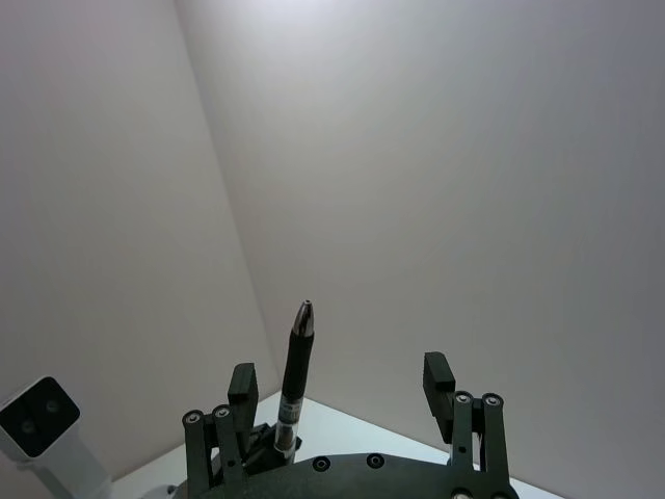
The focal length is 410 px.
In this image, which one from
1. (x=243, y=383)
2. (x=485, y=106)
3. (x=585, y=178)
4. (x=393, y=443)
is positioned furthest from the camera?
(x=393, y=443)

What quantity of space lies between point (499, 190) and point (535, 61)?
0.141 metres

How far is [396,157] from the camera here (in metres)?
0.589

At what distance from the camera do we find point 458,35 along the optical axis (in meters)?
0.471

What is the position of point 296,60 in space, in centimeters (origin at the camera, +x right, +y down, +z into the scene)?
(-5.9, -32.2, 69.3)

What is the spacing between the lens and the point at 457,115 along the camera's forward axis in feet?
1.636

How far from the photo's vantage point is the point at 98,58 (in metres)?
0.812

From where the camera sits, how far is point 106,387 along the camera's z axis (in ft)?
2.714

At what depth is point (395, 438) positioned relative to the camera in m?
0.743

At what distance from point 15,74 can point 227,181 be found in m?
0.438

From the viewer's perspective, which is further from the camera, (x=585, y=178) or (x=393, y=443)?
(x=393, y=443)

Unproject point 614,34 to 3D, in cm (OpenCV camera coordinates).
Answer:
(25.2, -19.2, 36.1)

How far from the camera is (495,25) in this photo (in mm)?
437

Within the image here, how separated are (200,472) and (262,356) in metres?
0.990

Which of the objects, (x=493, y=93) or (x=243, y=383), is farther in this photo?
(x=493, y=93)

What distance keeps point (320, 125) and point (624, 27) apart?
17.16 inches

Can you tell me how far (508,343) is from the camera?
0.529 metres

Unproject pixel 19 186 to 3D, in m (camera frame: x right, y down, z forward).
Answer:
(-0.560, -0.114, 0.727)

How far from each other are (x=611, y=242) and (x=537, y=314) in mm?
121

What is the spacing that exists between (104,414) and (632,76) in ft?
3.259

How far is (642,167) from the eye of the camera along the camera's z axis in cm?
37.3

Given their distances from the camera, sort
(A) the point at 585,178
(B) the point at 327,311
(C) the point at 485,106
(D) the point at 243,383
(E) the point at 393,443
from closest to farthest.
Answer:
(D) the point at 243,383 < (A) the point at 585,178 < (C) the point at 485,106 < (E) the point at 393,443 < (B) the point at 327,311

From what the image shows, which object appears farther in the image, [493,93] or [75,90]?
[75,90]
